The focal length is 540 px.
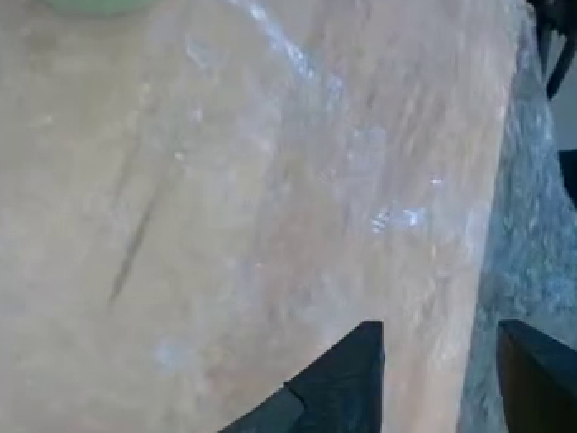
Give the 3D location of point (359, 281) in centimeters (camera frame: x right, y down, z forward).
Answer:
(2.8, 2.5, 20.3)

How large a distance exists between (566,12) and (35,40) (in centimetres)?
21.9

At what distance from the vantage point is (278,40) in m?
0.212

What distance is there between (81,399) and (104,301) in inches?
1.16

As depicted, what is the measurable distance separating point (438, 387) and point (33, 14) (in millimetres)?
193

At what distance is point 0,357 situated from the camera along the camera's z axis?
165 millimetres

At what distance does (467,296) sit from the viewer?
218 mm

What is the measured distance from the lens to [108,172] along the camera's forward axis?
183 mm

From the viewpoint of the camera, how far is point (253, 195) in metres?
0.197

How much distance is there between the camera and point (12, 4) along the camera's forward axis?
0.185m

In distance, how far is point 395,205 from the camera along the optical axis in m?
0.215

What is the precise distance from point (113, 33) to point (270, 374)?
0.414 feet

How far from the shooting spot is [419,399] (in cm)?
20.1

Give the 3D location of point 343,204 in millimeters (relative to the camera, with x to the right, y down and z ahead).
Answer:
(22, -5, 208)

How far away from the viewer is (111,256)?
179 mm

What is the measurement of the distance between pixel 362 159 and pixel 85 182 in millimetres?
100

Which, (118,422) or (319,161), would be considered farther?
(319,161)

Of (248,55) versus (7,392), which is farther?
(248,55)

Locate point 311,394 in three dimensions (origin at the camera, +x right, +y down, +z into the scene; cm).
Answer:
(0.3, 2.4, 7.1)

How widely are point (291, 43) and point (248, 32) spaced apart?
0.055ft
